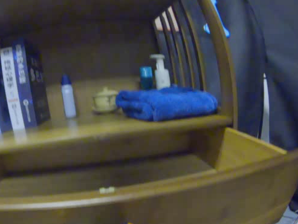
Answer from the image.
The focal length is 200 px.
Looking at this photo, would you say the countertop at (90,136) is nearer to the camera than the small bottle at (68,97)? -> Yep.
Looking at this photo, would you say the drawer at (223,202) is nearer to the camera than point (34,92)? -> Yep.
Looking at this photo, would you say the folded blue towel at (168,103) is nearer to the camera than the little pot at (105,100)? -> Yep.
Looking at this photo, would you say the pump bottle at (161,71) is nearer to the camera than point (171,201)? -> Nope.
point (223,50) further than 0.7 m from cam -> Nope.
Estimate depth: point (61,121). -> Roughly 460 mm.
